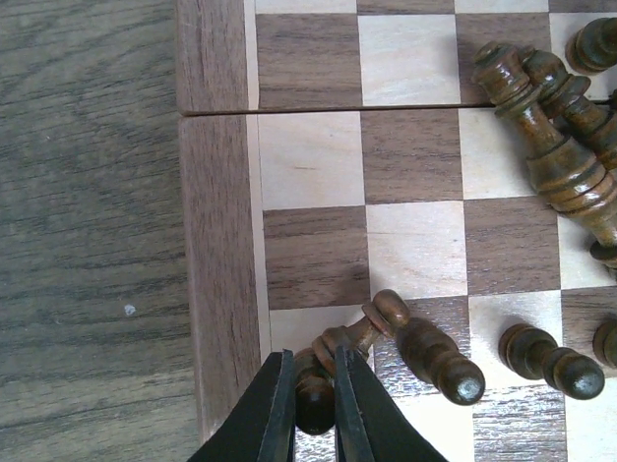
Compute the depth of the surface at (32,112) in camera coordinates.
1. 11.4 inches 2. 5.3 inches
2

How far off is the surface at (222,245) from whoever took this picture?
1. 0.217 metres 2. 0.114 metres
2

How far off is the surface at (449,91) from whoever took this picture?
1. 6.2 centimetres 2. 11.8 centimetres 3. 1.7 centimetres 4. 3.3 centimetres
2

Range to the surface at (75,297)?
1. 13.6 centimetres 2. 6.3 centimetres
1

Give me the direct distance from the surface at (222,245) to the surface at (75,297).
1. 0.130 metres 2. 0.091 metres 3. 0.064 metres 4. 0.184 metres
3

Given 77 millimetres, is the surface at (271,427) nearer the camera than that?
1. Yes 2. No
1

